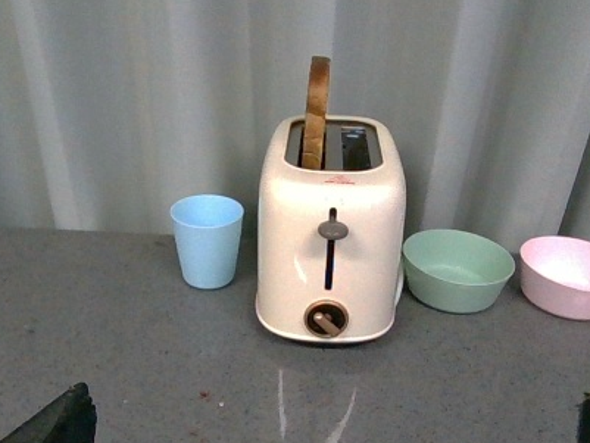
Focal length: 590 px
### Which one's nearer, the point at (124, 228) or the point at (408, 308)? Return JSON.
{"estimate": "point at (408, 308)"}

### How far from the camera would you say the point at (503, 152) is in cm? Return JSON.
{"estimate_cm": 69.8}

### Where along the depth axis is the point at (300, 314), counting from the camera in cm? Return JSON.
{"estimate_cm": 52.7}

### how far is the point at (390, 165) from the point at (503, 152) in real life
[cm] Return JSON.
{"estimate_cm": 22.9}

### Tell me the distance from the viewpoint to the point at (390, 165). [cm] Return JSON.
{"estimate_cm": 53.4}

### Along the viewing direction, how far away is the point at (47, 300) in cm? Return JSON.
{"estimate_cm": 60.9}

